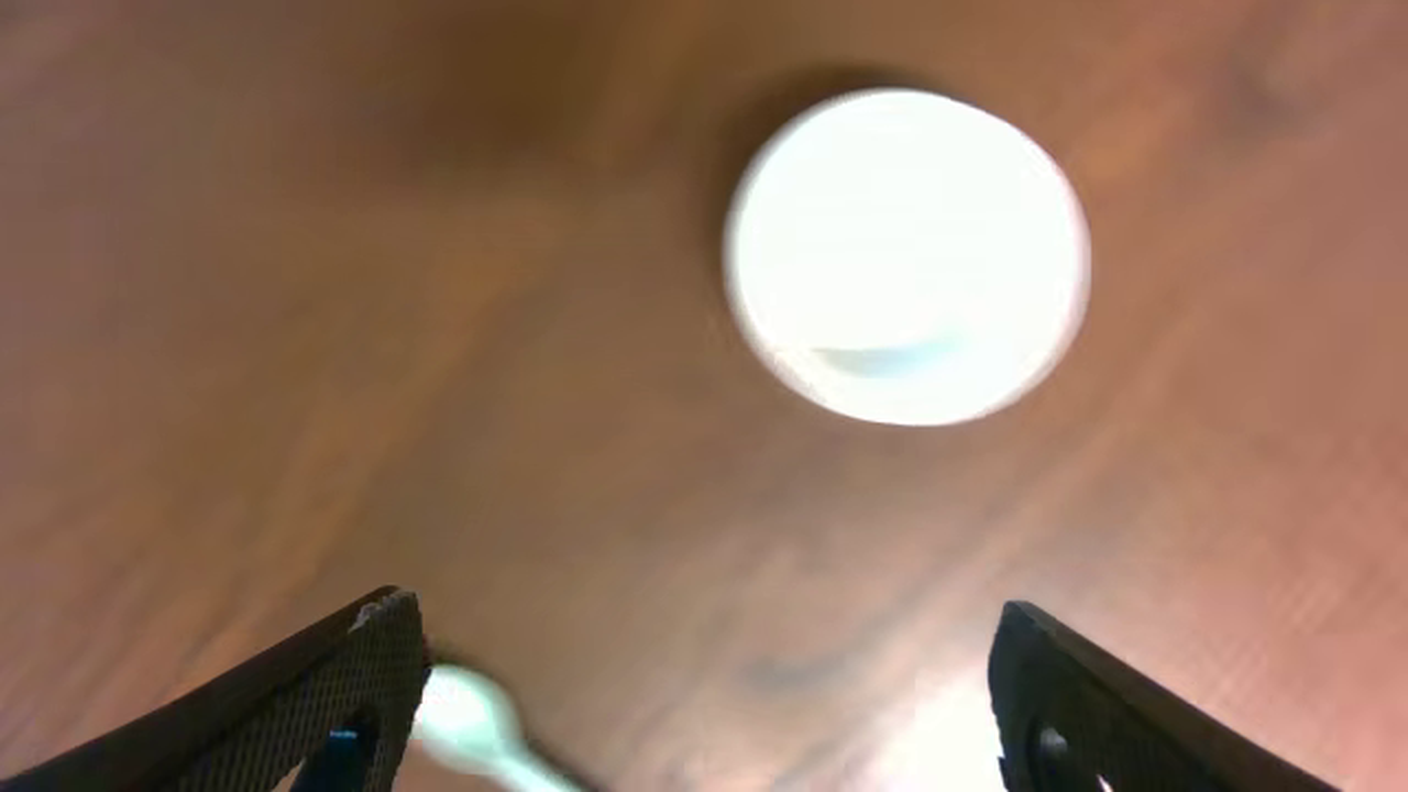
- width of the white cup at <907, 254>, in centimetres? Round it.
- It's about 16 cm across.
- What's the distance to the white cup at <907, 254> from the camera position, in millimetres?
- Its depth is about 301 mm.
